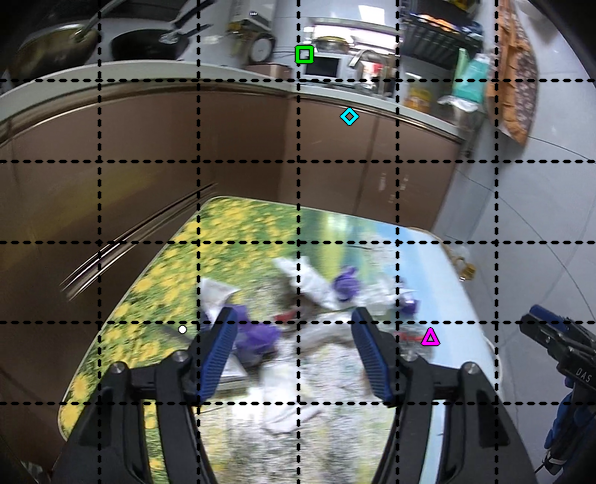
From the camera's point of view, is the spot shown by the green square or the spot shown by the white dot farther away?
The spot shown by the green square

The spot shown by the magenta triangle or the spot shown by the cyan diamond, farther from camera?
The spot shown by the cyan diamond

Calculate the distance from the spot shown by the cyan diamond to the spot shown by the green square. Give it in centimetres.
About 84.8 cm

